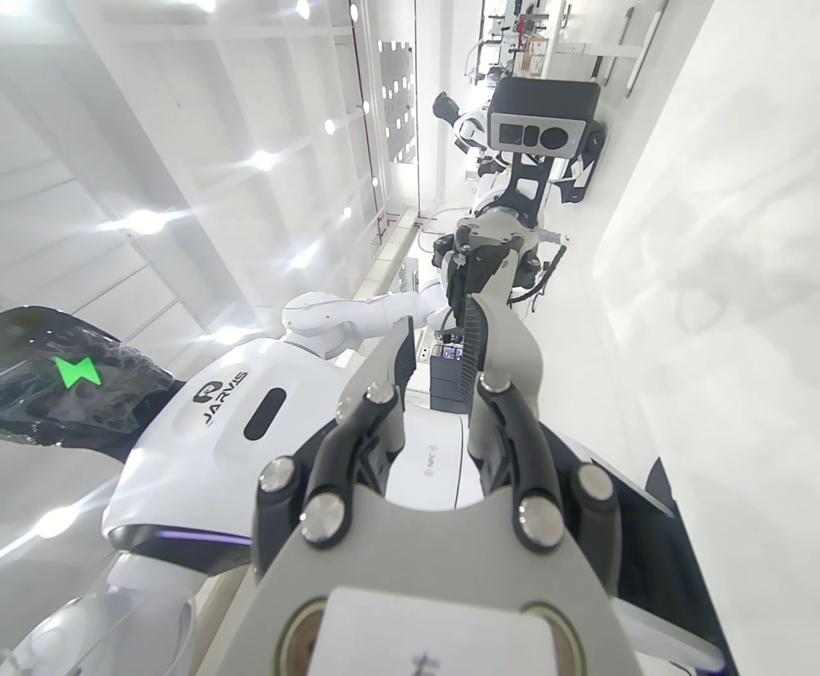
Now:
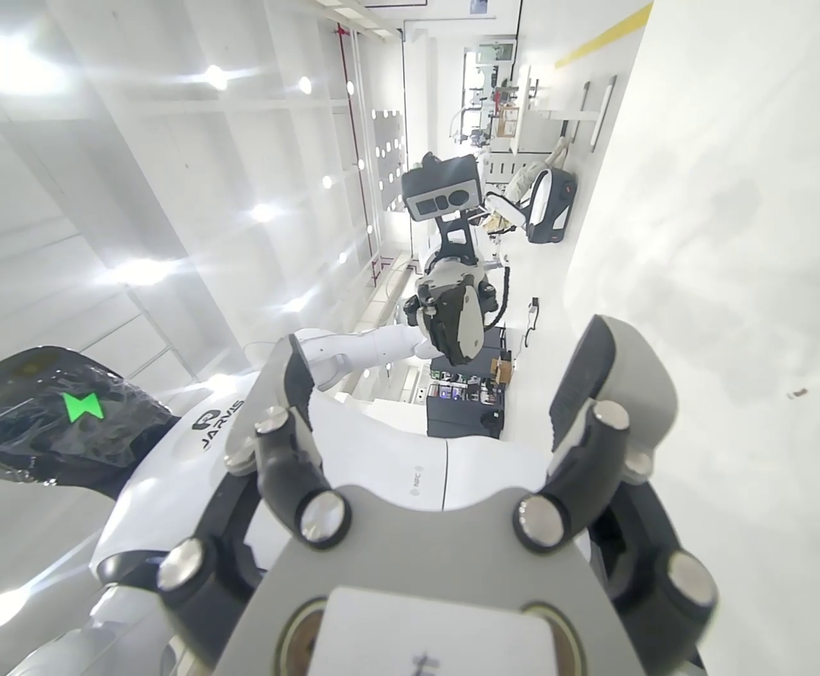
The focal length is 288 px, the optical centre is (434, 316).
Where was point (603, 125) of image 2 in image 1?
[644, 64]
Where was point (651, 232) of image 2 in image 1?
[732, 195]
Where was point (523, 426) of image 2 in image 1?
hidden
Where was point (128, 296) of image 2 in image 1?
[132, 246]
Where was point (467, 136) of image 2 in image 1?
[485, 74]
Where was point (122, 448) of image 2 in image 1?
[124, 414]
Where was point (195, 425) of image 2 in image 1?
[196, 397]
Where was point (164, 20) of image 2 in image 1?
out of view
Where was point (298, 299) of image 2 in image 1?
[302, 255]
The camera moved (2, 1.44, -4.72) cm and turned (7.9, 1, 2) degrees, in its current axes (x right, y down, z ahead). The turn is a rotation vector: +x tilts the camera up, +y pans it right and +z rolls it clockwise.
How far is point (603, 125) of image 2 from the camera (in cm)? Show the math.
Match in image 1: (644, 64)
Lens distortion: small
Corrected for the turn = (644, 64) rotated by (-7.9, -1, -2) degrees = (609, 123)
Parallax in x = 609 - 603 = 6 px, too small to triangulate
Depth: about 217.7 cm
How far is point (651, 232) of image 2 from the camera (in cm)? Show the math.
Match in image 1: (732, 195)
Lens distortion: small
Corrected for the turn = (732, 195) rotated by (-7.9, -1, -2) degrees = (705, 232)
Parallax in x = 705 - 651 = 54 px
Pixels from centre = 705 - 434 = 271 px
Depth = (focal length * move right - pixels from centre * move ahead) / parallax = (288 * 2 - 271 * (-4.72)) / 54 = (576 - (-1279.12)) / 54 = 1855.12 / 54 = 34.4 cm
